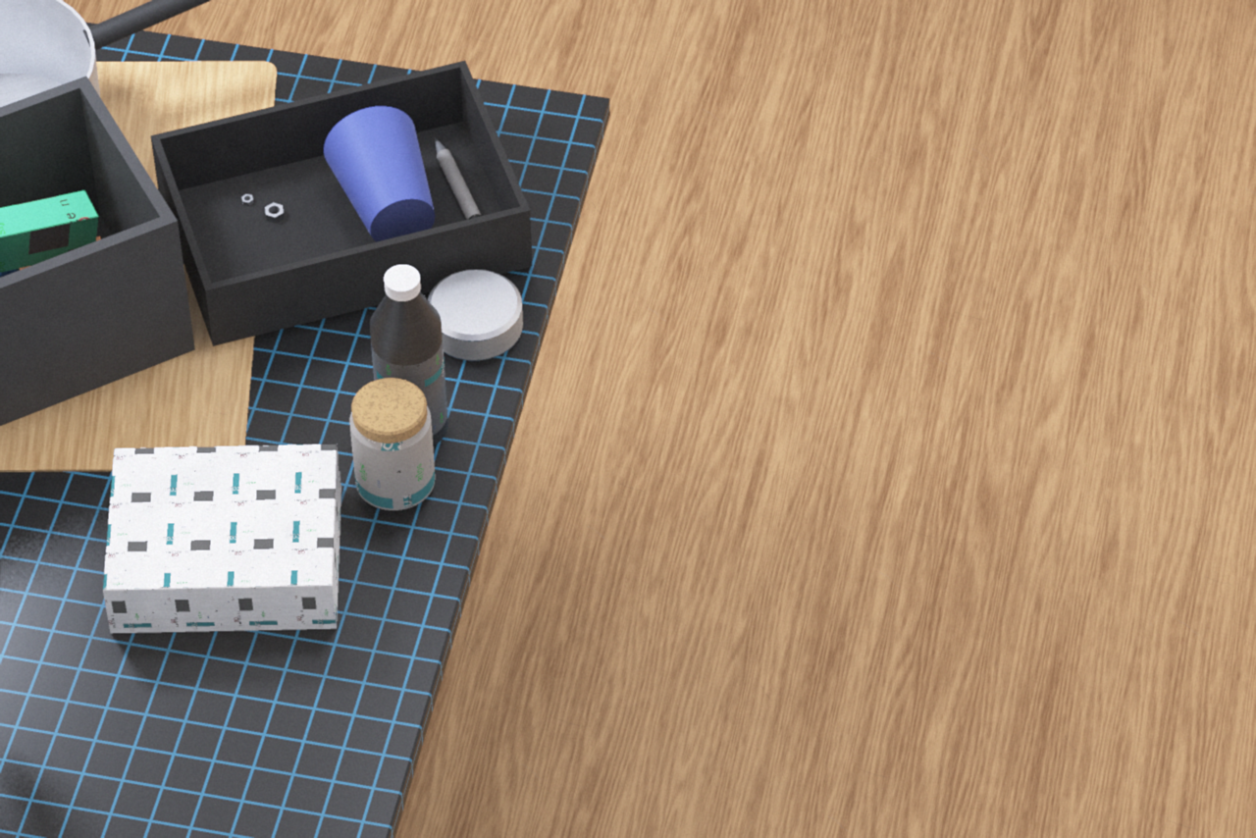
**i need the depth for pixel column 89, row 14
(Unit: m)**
4.96

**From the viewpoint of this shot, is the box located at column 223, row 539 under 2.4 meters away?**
No

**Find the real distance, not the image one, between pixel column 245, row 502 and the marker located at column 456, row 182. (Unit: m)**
0.45

